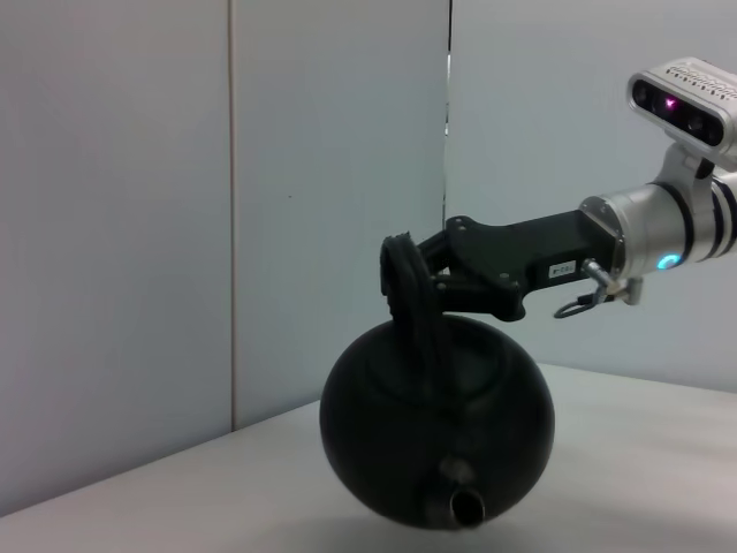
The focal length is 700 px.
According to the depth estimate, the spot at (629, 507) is 48.0 centimetres from the camera.
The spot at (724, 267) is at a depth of 77.8 centimetres.
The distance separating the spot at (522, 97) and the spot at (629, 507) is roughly 55.2 centimetres.
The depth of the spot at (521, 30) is 87.1 centimetres.
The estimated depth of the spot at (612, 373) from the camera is 85.9 centimetres.
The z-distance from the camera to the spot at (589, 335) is 86.9 centimetres.
